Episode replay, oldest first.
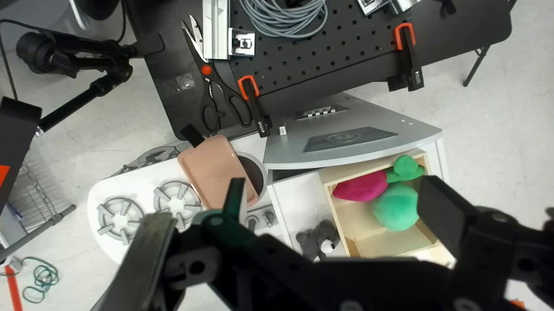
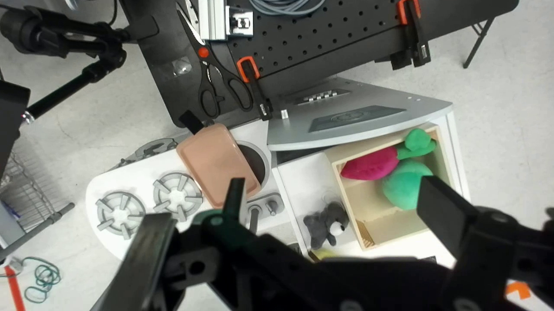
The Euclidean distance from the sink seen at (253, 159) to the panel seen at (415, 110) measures 19.6 in.
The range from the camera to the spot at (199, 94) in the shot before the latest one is 22.3 in.
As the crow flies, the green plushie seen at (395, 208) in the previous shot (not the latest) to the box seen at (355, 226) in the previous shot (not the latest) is 3.5 in.
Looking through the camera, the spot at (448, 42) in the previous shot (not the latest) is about 20.6 in away.
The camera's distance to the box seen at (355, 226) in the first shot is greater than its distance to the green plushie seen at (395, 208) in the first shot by 2.9 in.
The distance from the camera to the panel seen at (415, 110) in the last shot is 16.7 in.
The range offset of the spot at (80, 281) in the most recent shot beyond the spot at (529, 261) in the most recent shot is 56.9 in.
